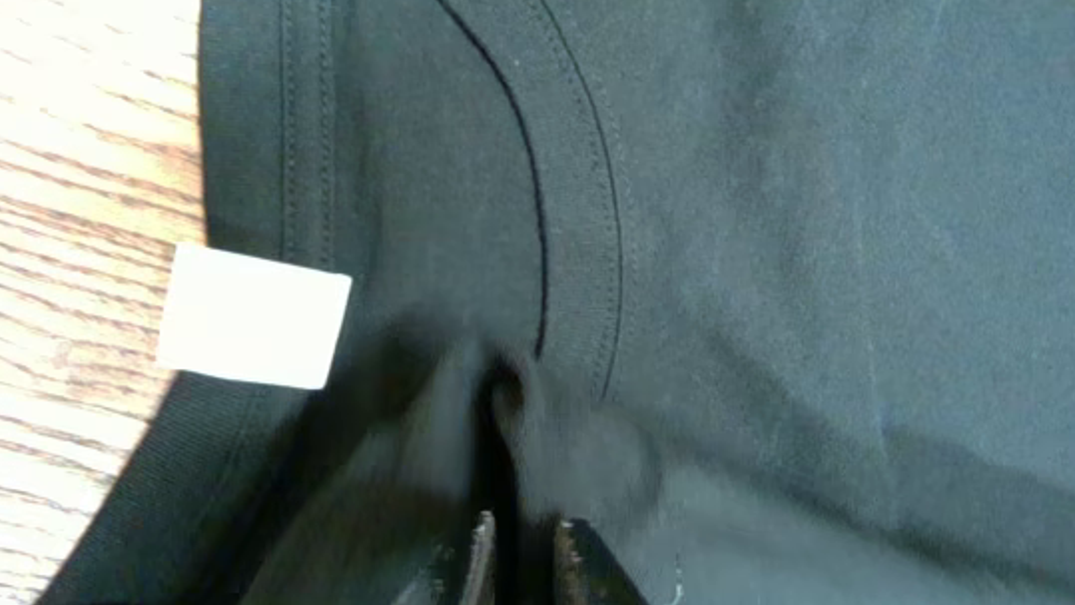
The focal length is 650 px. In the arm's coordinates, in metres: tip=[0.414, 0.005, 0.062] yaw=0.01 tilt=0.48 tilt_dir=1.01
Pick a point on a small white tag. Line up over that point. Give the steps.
Small white tag: at (254, 310)
Where the gripper would land: (460, 450)
Gap right in the picture ≈ -0.044 m
Gap up in the picture ≈ 0.031 m
Picture right, in the arm's axes = (cos(yaw), sin(yaw)) = (cos(0.01), sin(0.01)) = (1.000, 0.010)
Picture up, in the arm's axes = (-sin(yaw), cos(yaw)) = (-0.010, 1.000)
Move = gap right × picture right + gap up × picture up = -0.044 × (1.000, 0.010) + 0.031 × (-0.010, 1.000) = (-0.044, 0.031) m
Target = tip + move = (0.414, 0.005) + (-0.044, 0.031) = (0.370, 0.036) m
Length of the move = √((-0.044)² + 0.031²) = 0.054 m
Lined up already (within 0.02 m)? 0.054 ≥ 0.02, so no
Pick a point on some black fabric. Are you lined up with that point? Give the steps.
Black fabric: at (728, 200)
Where the gripper would land: (460, 450)
Gap right in the picture ≈ 0.072 m
Gap up in the picture ≈ 0.060 m
Picture right, in the arm's axes = (cos(yaw), sin(yaw)) = (cos(0.01), sin(0.01)) = (1.000, 0.010)
Picture up, in the arm's axes = (-sin(yaw), cos(yaw)) = (-0.010, 1.000)
Move = gap right × picture right + gap up × picture up = 0.072 × (1.000, 0.010) + 0.060 × (-0.010, 1.000) = (0.071, 0.061) m
Target = tip + move = (0.414, 0.005) + (0.071, 0.061) = (0.485, 0.066) m
Length of the move = √(0.071² + 0.061²) = 0.094 m
Lined up (within 0.02 m)? 0.094 ≥ 0.02, so no
